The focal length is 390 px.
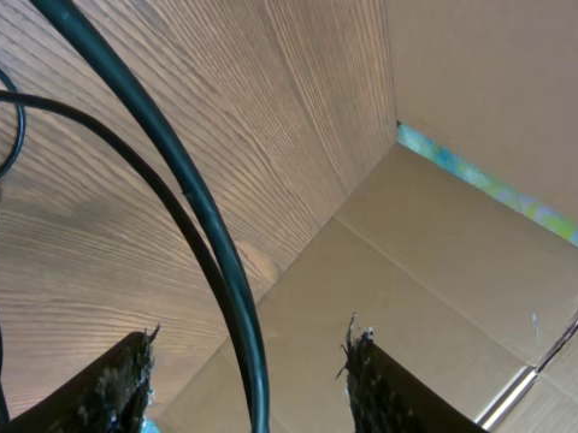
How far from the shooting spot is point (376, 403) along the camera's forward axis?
0.078 meters

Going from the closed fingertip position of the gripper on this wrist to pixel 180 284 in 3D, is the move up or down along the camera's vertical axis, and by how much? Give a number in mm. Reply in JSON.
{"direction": "down", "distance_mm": 68}

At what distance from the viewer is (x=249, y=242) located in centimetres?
65.8

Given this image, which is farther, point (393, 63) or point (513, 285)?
point (513, 285)

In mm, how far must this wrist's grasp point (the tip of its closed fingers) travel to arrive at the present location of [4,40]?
276

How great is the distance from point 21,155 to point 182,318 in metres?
0.416

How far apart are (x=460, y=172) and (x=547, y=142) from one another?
0.794 feet

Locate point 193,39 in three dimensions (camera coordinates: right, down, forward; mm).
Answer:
(-88, -162, 349)

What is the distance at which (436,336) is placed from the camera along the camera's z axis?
742 mm

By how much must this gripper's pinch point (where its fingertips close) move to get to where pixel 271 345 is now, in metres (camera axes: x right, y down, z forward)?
(-0.029, 0.238, 0.726)

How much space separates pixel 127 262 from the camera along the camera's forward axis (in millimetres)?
460

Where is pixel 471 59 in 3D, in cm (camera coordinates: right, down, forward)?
(23.4, -20.3, 52.4)

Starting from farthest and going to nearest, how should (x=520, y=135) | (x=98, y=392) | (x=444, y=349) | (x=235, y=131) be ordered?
1. (x=444, y=349)
2. (x=520, y=135)
3. (x=235, y=131)
4. (x=98, y=392)

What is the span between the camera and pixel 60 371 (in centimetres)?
48.8

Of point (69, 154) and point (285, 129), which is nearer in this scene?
point (69, 154)

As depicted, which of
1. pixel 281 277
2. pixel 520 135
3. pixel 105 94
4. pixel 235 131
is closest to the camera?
pixel 105 94

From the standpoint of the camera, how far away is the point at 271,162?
1.846 ft

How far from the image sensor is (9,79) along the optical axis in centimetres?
25.6

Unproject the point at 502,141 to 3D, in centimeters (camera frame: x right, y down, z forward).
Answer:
(32.7, -11.6, 62.8)

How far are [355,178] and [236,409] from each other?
0.542 metres

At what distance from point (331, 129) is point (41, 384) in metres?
0.549

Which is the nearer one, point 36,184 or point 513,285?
point 36,184

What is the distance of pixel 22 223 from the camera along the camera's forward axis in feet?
1.068

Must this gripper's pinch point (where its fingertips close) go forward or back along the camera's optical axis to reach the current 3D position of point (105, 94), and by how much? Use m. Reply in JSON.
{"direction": "forward", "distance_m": 0.221}

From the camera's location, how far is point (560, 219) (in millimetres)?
698

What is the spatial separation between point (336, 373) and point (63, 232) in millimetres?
589

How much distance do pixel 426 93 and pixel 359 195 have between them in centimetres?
27.0
